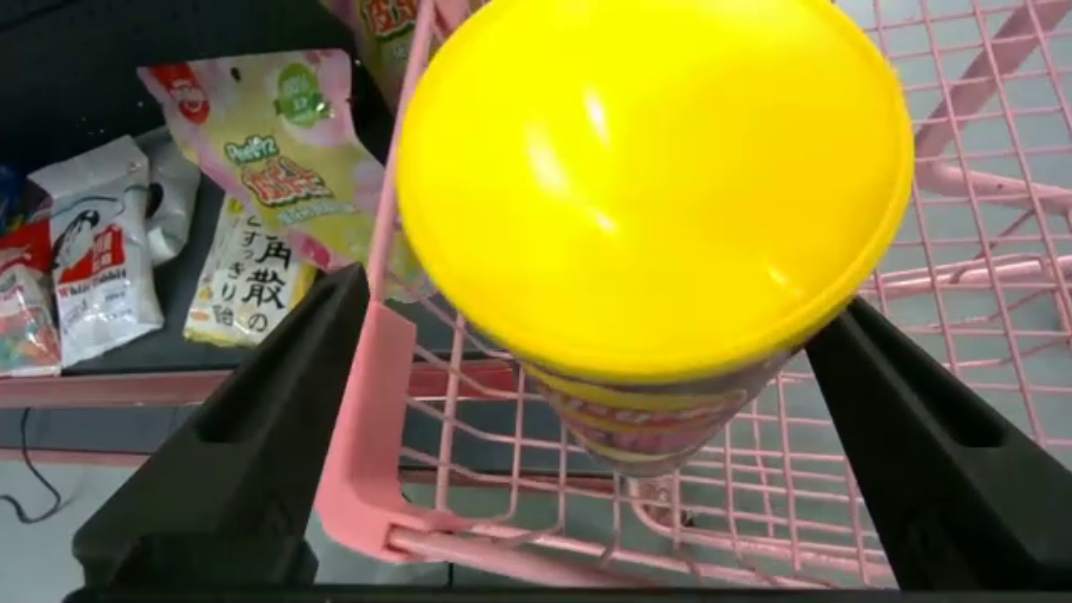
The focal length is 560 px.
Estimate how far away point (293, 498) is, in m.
0.089
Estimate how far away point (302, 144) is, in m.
0.329
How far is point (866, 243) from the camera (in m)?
0.070
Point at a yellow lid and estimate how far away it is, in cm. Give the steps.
Position in the image: (657, 149)
Endpoints: (399, 190), (908, 190)
Apparent size = 908 - 399 = 509 px
Real size: about 7.2 cm
Distance from the camera = focal length * real size / apparent size = 560 * 7.2 / 509 = 7.9 cm
